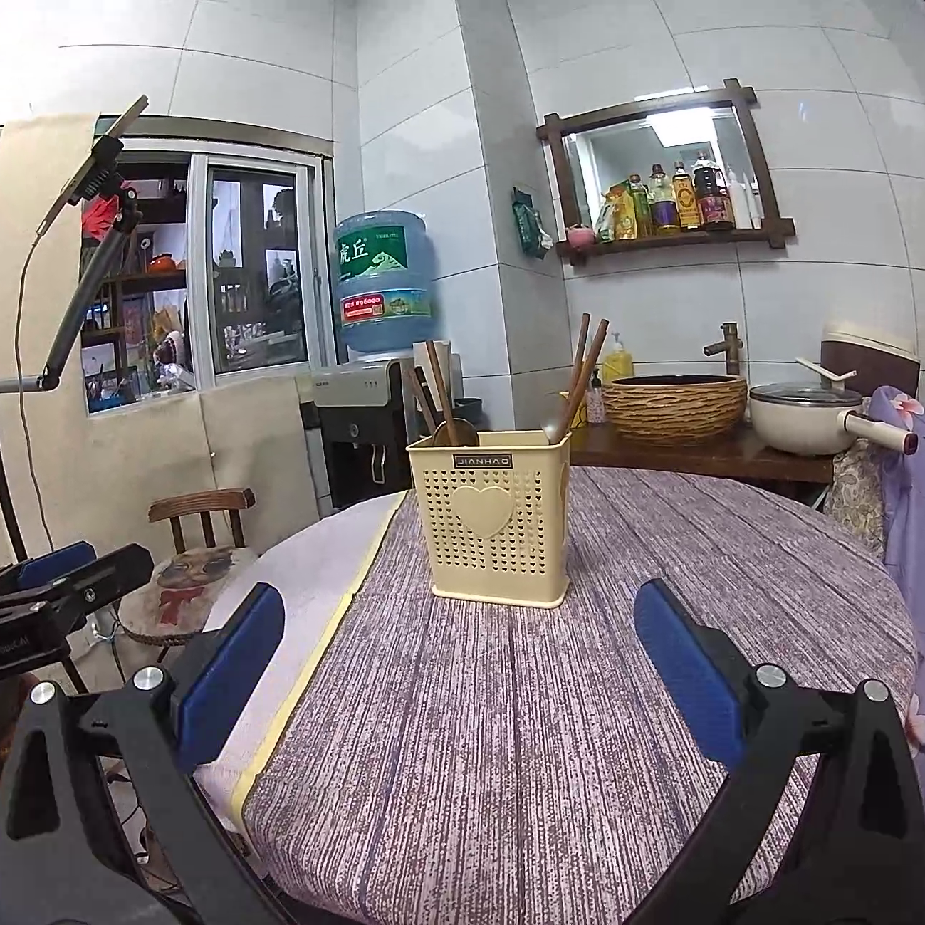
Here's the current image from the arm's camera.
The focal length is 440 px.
In terms of distance from the viewer, the woven basin seen at column 652, row 409 is, compared with the basket seen at column 493, row 502, farther.
Relative to the purple striped cloth seen at column 470, row 763, the woven basin seen at column 652, row 409 is on the right in the image.
If the robot picked up the woven basin seen at column 652, row 409, it would carry it to the pot seen at column 802, row 419 by moving it to the right in the frame.
the depth move for the basket seen at column 493, row 502 to reach the pot seen at column 802, row 419, relative to the camera, is farther
Left/right direction to push the basket seen at column 493, row 502 to the woven basin seen at column 652, row 409: right.
